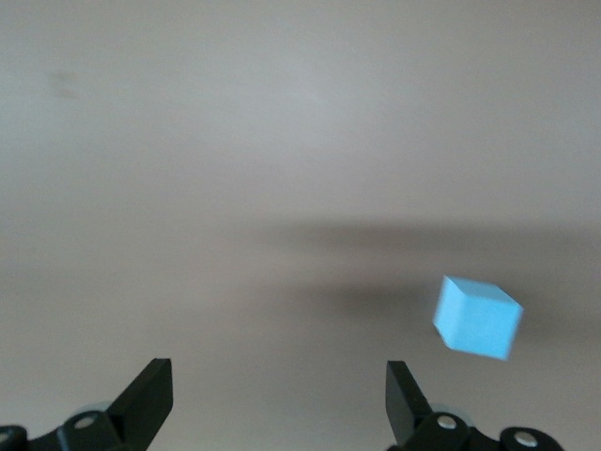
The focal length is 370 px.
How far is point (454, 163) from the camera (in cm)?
39.2
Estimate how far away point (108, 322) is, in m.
0.47
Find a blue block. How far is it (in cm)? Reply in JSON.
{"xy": [476, 316], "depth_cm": 37.7}
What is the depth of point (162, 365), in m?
0.14
